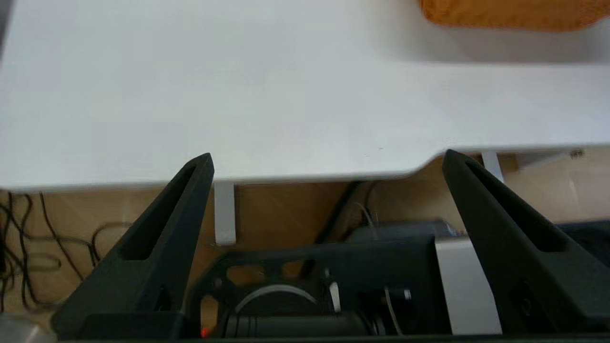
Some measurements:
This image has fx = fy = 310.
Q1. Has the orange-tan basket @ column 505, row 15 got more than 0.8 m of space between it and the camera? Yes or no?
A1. no

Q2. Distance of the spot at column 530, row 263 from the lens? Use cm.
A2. 7.5 cm

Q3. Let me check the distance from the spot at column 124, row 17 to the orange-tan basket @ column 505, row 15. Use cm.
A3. 44.6 cm

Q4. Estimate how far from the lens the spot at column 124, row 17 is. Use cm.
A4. 32.0 cm

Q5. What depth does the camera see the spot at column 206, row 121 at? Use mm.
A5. 305 mm

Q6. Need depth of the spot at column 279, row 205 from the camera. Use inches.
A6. 32.1 in

